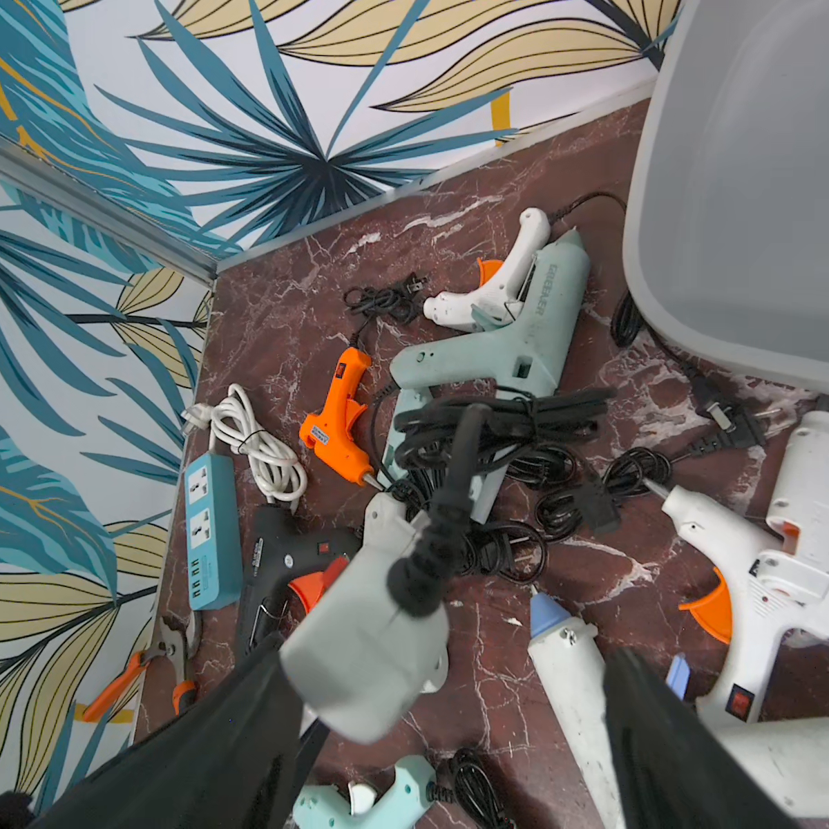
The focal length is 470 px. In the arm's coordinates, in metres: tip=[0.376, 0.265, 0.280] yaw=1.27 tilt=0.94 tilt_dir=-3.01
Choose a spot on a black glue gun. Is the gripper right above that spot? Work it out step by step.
Black glue gun: pixel (288, 554)
Going straight down, the gripper lands at: (452, 673)
Error right in the picture ≈ -0.308 m
Error up in the picture ≈ 0.048 m
Picture right, in the arm's axes = (cos(yaw), sin(yaw)) = (cos(1.27), sin(1.27)) = (0.296, 0.955)
Picture up, in the arm's axes = (-sin(yaw), cos(yaw)) = (-0.955, 0.296)
Move = error right × picture right + error up × picture up = -0.308 × (0.296, 0.955) + 0.048 × (-0.955, 0.296) = (-0.137, -0.280) m
Target = tip + move = (0.376, 0.265) + (-0.137, -0.280) = (0.239, -0.015) m
Length of the move = √((-0.137)² + (-0.280)²) = 0.312 m
Lined up (within 0.02 m)? 0.312 ≥ 0.02, so no
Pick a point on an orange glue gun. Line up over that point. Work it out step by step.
Orange glue gun: pixel (325, 433)
Going straight down, the gripper lands at: (452, 673)
Error right in the picture ≈ -0.282 m
Error up in the picture ≈ 0.157 m
Picture right, in the arm's axes = (cos(yaw), sin(yaw)) = (cos(1.27), sin(1.27)) = (0.296, 0.955)
Picture up, in the arm's axes = (-sin(yaw), cos(yaw)) = (-0.955, 0.296)
Move = error right × picture right + error up × picture up = -0.282 × (0.296, 0.955) + 0.157 × (-0.955, 0.296) = (-0.233, -0.223) m
Target = tip + move = (0.376, 0.265) + (-0.233, -0.223) = (0.143, 0.042) m
Length of the move = √((-0.233)² + (-0.223)²) = 0.323 m
Already lined up (within 0.02 m)? 0.323 ≥ 0.02, so no
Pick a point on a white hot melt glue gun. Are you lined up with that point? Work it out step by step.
White hot melt glue gun: pixel (481, 309)
Going straight down, the gripper lands at: (452, 673)
Error right in the picture ≈ -0.099 m (measured parallel to the ground, though from here the point appears right of the landing spot)
Error up in the picture ≈ 0.233 m
Picture right, in the arm's axes = (cos(yaw), sin(yaw)) = (cos(1.27), sin(1.27)) = (0.296, 0.955)
Picture up, in the arm's axes = (-sin(yaw), cos(yaw)) = (-0.955, 0.296)
Move = error right × picture right + error up × picture up = -0.099 × (0.296, 0.955) + 0.233 × (-0.955, 0.296) = (-0.252, -0.026) m
Target = tip + move = (0.376, 0.265) + (-0.252, -0.026) = (0.124, 0.239) m
Length of the move = √((-0.252)² + (-0.026)²) = 0.253 m
Lined up (within 0.02 m)? 0.253 ≥ 0.02, so no
